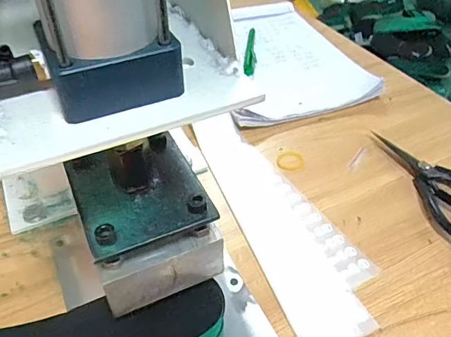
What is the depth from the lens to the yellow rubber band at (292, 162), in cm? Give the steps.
Edge pixels: (276, 161), (304, 161)
Real size across the view ≈ 3.2 cm
Size in the image = 304 − 276 = 28 px
Focal length ≈ 430 px
Distance from the camera = focal length × real size / size in the image = 430 × 3.2 / 28 = 49.1 cm
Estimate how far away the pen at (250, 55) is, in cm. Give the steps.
Edge pixels: (253, 27), (247, 76)
Real size across the view ≈ 7.4 cm
Size in the image = √((253 − 247)² + (76 − 27)²) = 49 px
Distance from the camera = focal length × real size / size in the image = 430 × 7.4 / 49 = 64.9 cm
